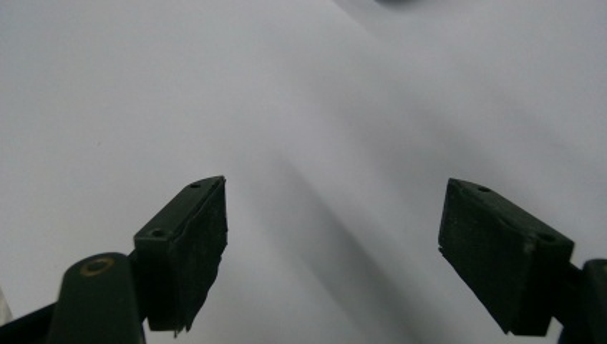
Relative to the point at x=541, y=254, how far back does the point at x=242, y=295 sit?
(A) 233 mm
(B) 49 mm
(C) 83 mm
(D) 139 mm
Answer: (C) 83 mm
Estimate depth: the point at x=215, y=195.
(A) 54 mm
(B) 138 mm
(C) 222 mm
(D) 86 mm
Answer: (D) 86 mm
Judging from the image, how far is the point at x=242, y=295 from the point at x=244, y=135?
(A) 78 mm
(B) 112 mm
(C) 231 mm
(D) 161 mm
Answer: (A) 78 mm
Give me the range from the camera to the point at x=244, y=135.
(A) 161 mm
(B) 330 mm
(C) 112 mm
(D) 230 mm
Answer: (A) 161 mm
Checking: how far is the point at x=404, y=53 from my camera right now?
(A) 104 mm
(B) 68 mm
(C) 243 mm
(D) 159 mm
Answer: (D) 159 mm
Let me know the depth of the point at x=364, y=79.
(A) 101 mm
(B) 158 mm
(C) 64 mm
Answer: (B) 158 mm
